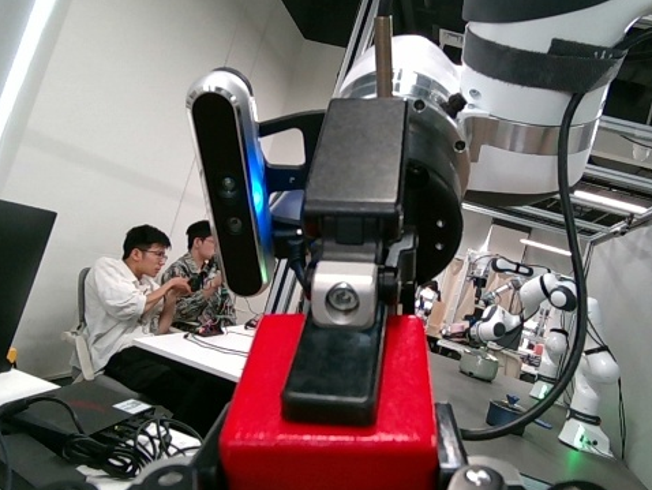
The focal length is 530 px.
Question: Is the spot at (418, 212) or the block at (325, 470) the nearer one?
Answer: the block at (325, 470)

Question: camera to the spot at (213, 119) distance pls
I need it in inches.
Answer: roughly 7.2 inches

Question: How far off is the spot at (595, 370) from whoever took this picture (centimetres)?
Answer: roughly 218.5 centimetres

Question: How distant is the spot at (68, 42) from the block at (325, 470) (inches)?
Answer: roughly 119.0 inches

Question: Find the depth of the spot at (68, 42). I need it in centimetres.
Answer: roughly 266.0 centimetres

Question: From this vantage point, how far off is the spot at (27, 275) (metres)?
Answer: roughly 1.029 metres

